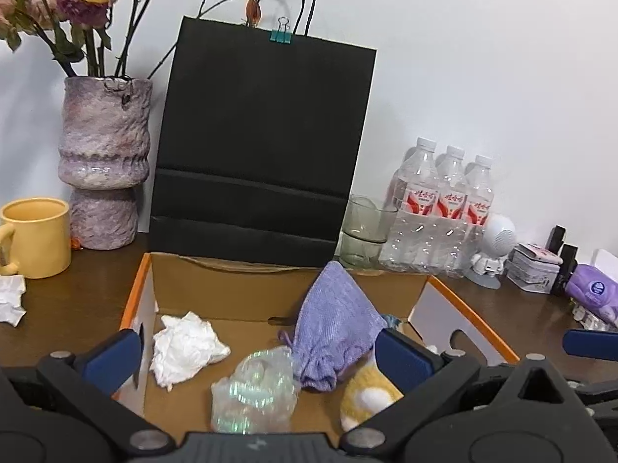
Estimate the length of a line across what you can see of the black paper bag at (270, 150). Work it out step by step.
Actual span ≈ 25.2 cm
Opposite edges: (160, 132), (355, 165)
Apparent span = sqrt((355 - 160)^2 + (165 - 132)^2) = 198 px
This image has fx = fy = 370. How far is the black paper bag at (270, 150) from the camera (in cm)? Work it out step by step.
Distance from the camera = focal length * actual span / apparent span = 370 * 25.2 / 198 = 47.1 cm
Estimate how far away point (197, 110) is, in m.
0.435
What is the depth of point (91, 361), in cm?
10.3
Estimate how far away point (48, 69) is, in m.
0.494
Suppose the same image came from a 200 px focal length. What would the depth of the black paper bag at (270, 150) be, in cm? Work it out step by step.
Distance from the camera = focal length * actual span / apparent span = 200 * 25.2 / 198 = 25.5 cm
